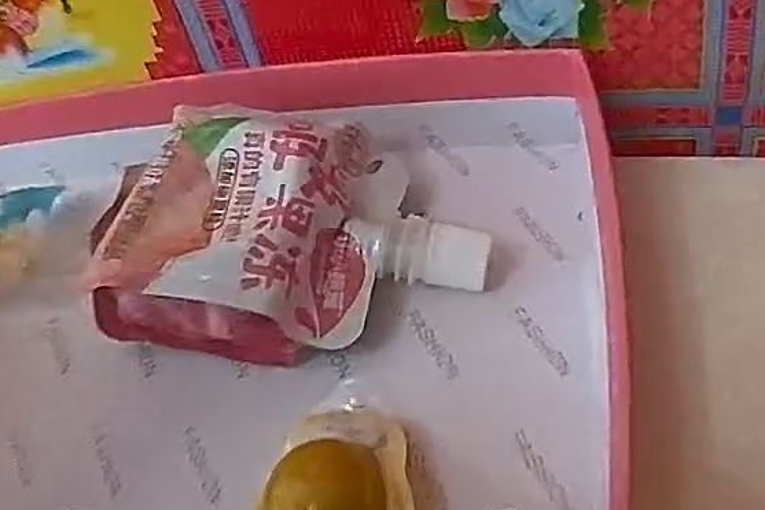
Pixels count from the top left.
**After flipping this image so top swaps with bottom, is the pink spouted jelly pouch on the right or left?**
left

**Suppose the arm on whichever side of the frame is closer handles the pink spouted jelly pouch. Is that the left-side arm?**
yes

